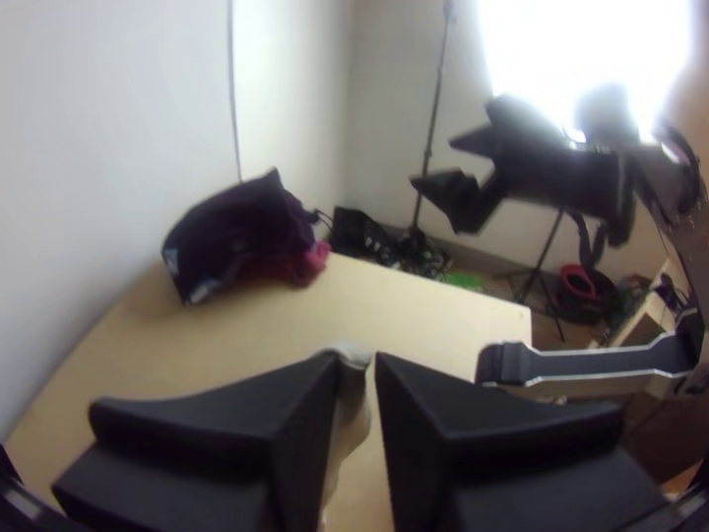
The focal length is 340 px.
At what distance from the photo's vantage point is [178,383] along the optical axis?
1.450 ft

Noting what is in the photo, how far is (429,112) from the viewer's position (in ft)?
5.325

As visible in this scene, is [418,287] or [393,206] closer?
[418,287]

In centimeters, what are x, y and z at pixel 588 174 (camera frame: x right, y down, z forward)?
(18.2, -7.2, 21.2)

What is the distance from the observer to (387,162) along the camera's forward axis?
1907mm

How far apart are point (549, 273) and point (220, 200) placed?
1923 millimetres

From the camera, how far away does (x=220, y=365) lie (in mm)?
476

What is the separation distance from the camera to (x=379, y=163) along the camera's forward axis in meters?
1.931

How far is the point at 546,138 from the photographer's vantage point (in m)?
0.225

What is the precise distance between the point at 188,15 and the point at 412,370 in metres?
0.905

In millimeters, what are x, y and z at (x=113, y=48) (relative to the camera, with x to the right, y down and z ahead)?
(-478, -436, 441)

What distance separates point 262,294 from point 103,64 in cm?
57.4

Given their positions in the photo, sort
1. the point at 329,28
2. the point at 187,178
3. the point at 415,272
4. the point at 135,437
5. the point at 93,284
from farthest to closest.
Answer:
the point at 415,272 → the point at 329,28 → the point at 187,178 → the point at 93,284 → the point at 135,437

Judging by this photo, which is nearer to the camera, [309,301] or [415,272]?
[309,301]

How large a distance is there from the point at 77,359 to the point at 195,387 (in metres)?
0.257

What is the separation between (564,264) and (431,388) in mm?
2105

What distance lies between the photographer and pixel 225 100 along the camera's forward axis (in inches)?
33.31

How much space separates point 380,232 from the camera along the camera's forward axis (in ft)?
6.910

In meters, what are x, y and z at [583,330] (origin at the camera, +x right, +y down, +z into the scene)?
(1.346, 0.373, 1.645)

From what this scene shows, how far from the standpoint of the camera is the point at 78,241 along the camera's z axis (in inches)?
20.69

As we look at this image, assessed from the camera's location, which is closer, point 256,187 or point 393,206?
point 256,187

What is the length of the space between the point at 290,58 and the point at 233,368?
1100mm

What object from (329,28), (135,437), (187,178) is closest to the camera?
(135,437)
